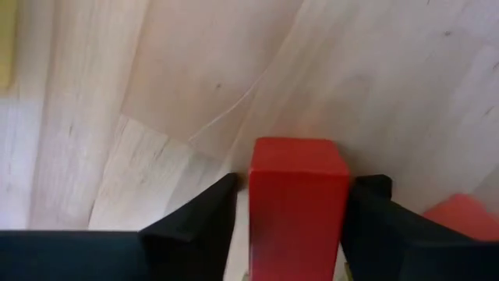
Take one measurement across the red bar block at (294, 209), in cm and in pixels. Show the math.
Physical size ≈ 2.9 cm
Edges: (249, 209), (344, 209)
Size in the image = 344 − 249 = 95 px
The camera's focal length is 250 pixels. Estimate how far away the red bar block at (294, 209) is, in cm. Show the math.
Distance = focal length × physical size / size in the image = 250 × 2.9 / 95 = 7.6 cm
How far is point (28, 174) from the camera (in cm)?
11.6
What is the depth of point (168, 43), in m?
0.089
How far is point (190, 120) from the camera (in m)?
0.098
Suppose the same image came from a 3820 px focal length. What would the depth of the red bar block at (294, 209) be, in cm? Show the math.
Distance = focal length × physical size / size in the image = 3820 × 2.9 / 95 = 116.6 cm
